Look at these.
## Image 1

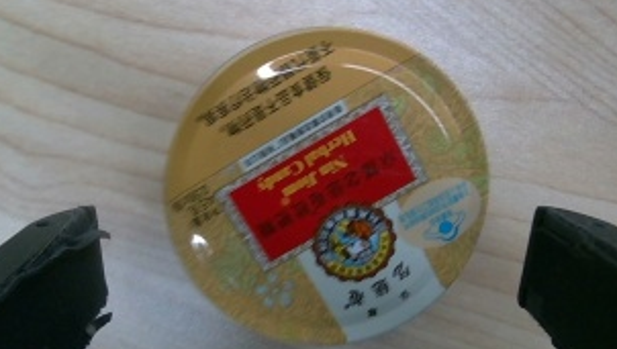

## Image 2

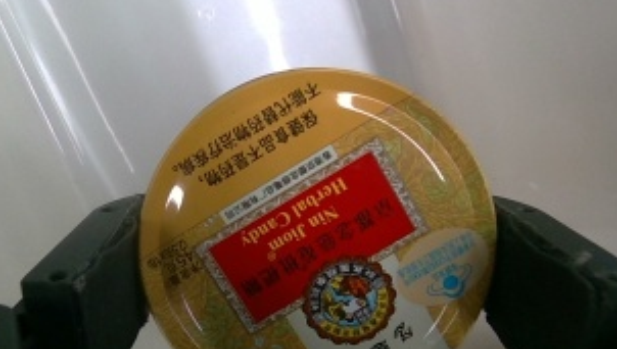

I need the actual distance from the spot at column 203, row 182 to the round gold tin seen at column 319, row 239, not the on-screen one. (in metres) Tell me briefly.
I'd say 0.021 m.
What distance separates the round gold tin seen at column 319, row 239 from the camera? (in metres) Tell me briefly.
That's 0.073 m.
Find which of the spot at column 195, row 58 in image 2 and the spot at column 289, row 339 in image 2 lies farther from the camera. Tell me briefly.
The spot at column 195, row 58 in image 2 is further away.
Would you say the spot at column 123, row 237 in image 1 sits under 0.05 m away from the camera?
No.
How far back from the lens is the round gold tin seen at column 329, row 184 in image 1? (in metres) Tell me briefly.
0.096 m or so.
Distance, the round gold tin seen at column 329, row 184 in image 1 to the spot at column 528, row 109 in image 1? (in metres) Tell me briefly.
0.063 m or so.
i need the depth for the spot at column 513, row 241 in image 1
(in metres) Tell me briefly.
The depth is 0.129 m.
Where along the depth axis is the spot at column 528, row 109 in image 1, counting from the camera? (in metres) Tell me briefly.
Estimated at 0.122 m.
